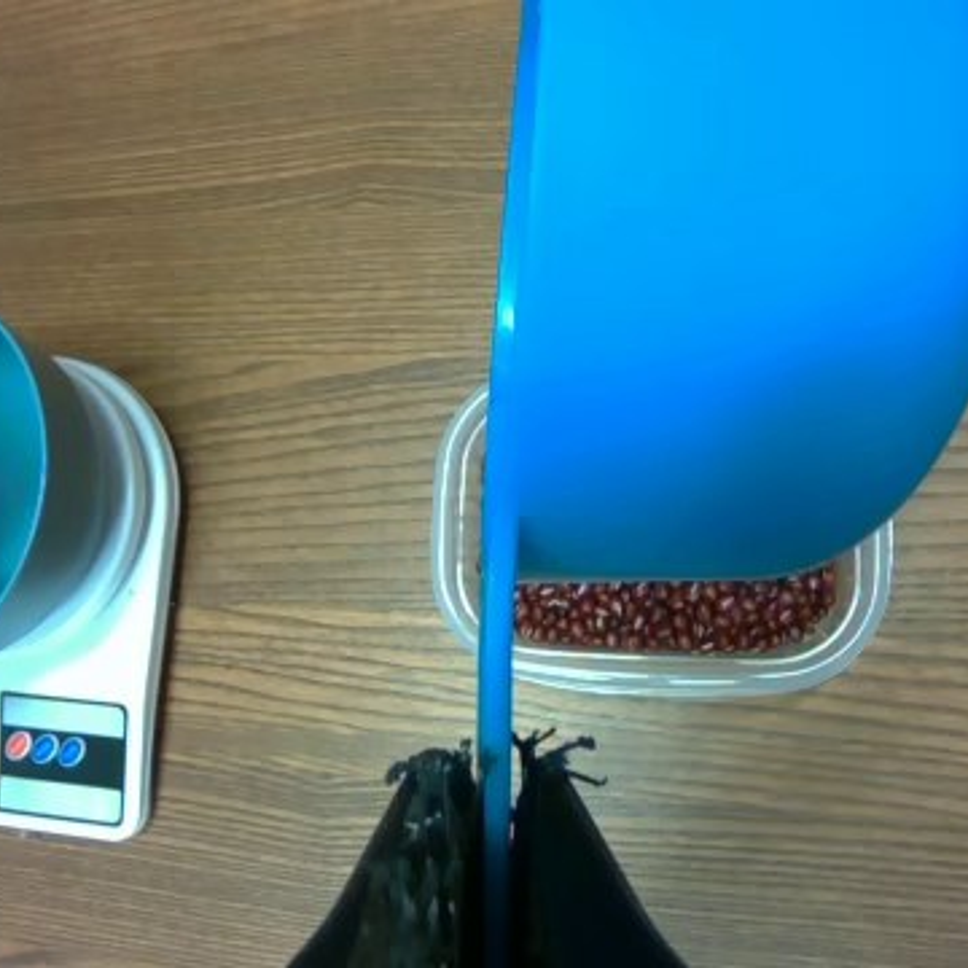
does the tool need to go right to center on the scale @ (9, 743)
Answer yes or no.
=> No.
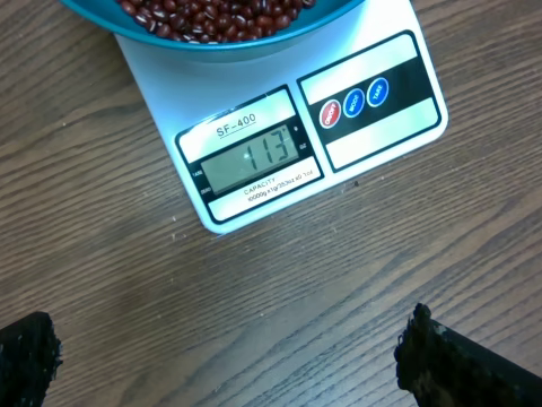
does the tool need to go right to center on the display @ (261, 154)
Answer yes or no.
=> Yes.
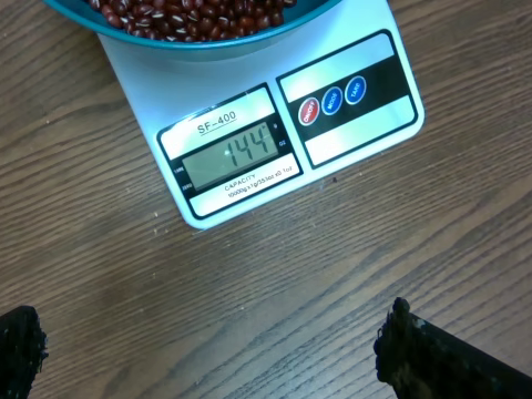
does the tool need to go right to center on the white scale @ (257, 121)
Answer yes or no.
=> Yes.
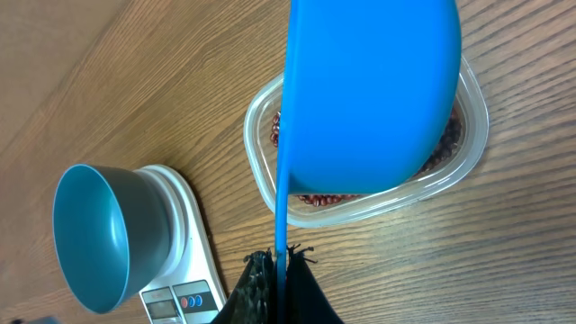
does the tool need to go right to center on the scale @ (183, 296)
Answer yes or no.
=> No.
